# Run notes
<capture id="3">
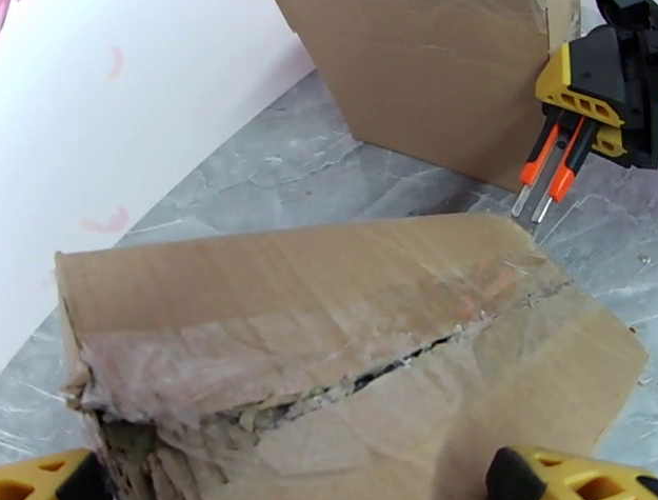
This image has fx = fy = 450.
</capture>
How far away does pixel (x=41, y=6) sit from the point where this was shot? 329 mm
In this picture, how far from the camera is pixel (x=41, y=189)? 435 mm
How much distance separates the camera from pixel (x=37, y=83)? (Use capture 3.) 372 mm
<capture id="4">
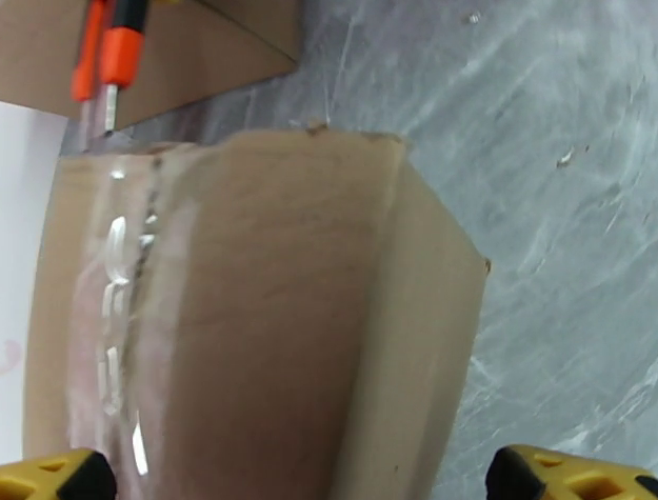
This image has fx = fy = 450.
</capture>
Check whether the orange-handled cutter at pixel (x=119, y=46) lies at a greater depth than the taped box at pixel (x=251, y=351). yes
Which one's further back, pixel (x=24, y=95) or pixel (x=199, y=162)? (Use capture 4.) pixel (x=24, y=95)
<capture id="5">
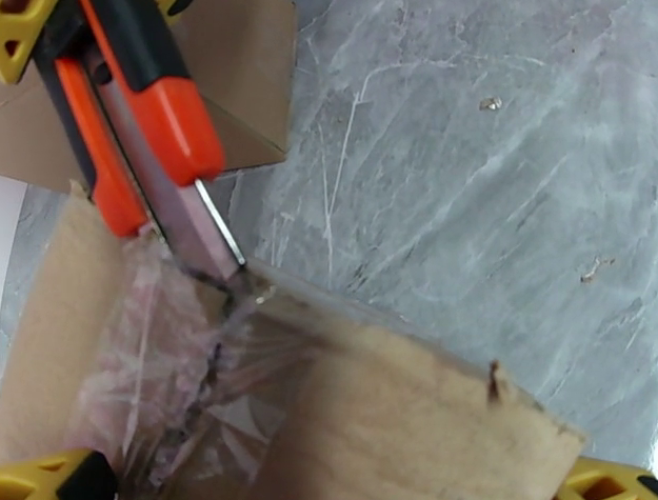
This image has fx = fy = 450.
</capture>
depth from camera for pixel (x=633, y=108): 203 mm
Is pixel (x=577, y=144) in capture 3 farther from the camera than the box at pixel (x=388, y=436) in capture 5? yes
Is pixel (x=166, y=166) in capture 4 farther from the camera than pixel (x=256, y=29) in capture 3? no
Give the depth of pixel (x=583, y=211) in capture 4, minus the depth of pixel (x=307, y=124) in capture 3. -340 mm
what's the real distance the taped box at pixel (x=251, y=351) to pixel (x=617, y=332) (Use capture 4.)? 189 mm
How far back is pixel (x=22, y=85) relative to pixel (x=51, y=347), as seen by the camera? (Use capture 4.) 132 mm
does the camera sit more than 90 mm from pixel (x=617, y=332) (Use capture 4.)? yes
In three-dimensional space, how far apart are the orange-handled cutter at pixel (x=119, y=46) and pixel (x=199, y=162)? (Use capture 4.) 68 mm
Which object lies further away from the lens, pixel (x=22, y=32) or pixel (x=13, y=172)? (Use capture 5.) pixel (x=13, y=172)
